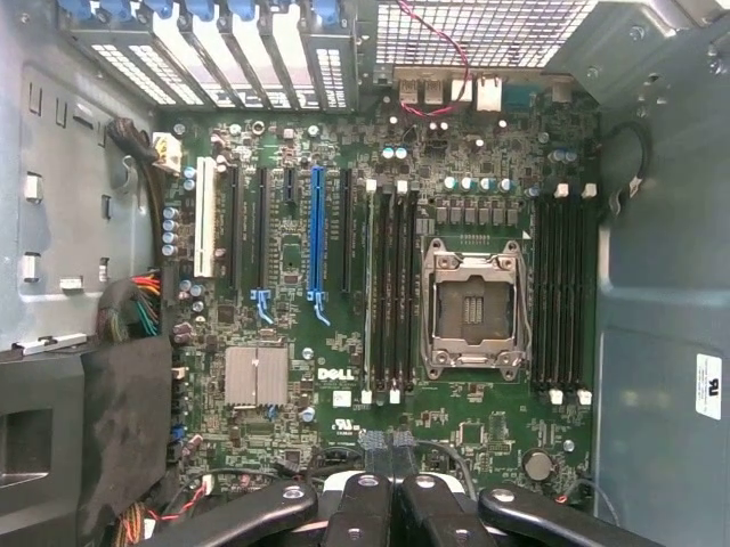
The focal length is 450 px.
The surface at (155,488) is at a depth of 30.7 centimetres.
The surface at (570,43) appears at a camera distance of 26.4 centimetres.
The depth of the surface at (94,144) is 26.4 centimetres.
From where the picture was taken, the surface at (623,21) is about 22.3 centimetres away.
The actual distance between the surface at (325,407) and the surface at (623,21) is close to 30.0 centimetres.
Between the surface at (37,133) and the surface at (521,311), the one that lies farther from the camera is the surface at (521,311).
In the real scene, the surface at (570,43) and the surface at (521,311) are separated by 17.9 centimetres, point to point.
